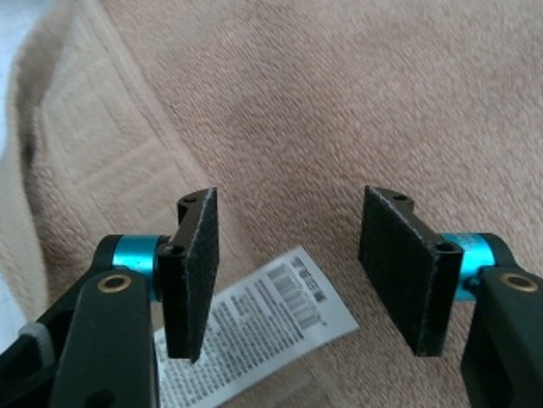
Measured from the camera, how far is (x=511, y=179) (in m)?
0.152

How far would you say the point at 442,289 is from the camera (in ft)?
0.242

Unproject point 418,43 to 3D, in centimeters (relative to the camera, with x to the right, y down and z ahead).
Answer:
(7.4, -8.1, 18.9)

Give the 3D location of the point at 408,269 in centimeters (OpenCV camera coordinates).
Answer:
(2.9, 1.4, 8.1)

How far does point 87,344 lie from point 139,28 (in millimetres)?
186

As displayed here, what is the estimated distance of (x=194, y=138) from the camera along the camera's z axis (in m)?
0.164

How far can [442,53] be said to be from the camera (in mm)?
185

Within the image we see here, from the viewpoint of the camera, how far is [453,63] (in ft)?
0.597

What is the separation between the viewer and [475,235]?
0.083m

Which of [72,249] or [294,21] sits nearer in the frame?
[72,249]

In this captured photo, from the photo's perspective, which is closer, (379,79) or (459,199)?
(459,199)

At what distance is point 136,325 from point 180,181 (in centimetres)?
10.0

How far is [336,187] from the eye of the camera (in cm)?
14.4

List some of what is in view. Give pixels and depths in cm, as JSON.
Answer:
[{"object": "towel", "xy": [404, 102], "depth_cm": 17.2}]

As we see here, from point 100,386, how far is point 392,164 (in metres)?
0.134

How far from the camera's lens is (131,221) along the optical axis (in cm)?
13.8

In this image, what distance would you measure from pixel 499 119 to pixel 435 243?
0.403 ft

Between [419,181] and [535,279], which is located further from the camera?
[419,181]
